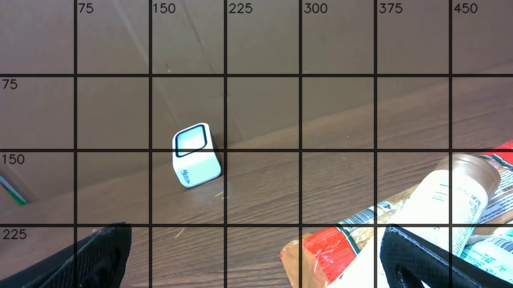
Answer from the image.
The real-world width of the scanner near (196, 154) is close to 0.096 meters.
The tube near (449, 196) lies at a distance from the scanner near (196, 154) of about 0.420 meters.
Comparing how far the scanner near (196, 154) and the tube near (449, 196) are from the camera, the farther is the scanner.
